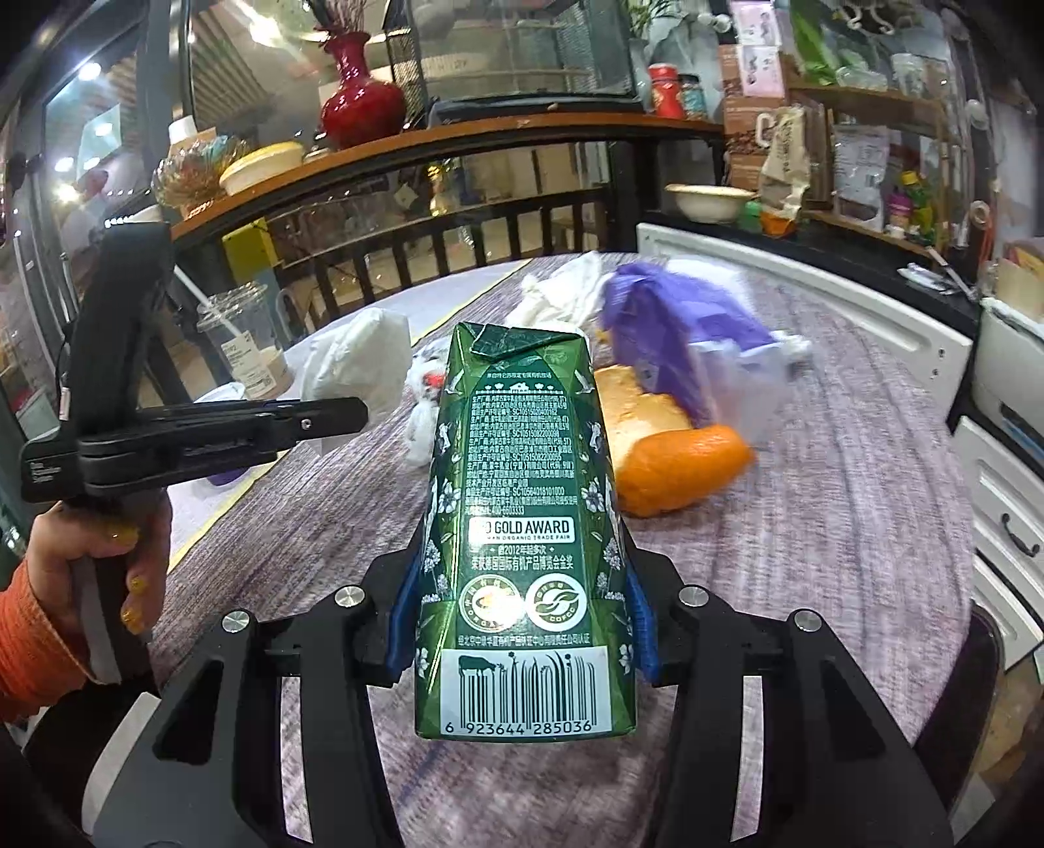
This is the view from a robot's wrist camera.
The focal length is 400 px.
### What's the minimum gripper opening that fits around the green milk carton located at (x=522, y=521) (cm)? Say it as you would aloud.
four centimetres

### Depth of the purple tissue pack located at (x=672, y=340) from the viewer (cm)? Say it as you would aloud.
twenty-one centimetres

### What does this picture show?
It shows a gripper holding a green carton with its barcode facing the camera, over a cluttered cloth-covered table in a room with shelves and large windows.

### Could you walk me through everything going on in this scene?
A black gripper holds a green printed carton above a table with a streaky greyish cloth, while a hand with yellow nail polish holds another black device on the left. Behind the carton are an orange item, some bread-like food, a purple plastic package and crumpled white material. Further back are a wooden ledge with a glossy red vase, a dark railing, and shelves and counters full of household items.

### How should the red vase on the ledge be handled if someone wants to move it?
Lift it gently with both hands around its round body and keep it upright, as it may be breakable.

